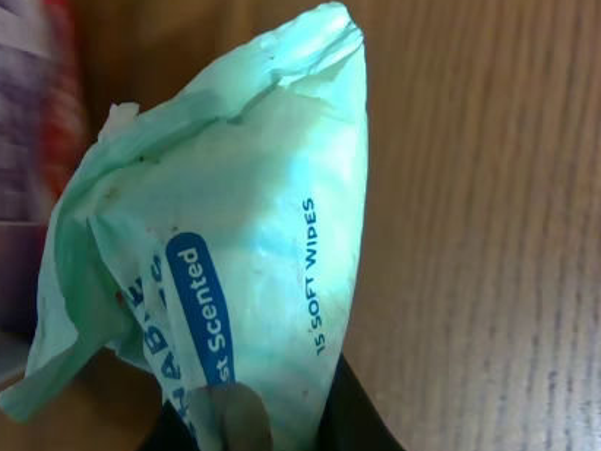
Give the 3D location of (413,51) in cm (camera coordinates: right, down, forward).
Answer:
(3.0, -4.7, 13.1)

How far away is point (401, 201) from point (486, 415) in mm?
58

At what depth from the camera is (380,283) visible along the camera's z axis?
5.03 inches

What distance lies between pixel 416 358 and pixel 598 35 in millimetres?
95

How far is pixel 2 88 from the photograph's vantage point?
106 millimetres

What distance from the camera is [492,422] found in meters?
0.123

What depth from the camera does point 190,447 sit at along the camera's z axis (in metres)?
0.063

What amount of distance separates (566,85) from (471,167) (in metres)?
0.032

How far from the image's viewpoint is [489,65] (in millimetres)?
129

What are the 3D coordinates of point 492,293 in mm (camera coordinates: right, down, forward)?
(48, 17, 125)

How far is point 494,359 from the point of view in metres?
0.124

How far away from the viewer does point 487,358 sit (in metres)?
0.124

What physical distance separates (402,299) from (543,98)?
0.063m

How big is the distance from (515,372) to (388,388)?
3.1cm

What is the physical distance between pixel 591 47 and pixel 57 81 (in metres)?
0.140

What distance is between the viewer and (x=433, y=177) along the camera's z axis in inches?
5.06

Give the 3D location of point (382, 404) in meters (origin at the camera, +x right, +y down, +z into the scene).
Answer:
(0.021, 0.046, 0.126)

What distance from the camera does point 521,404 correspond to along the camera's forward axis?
12.3cm
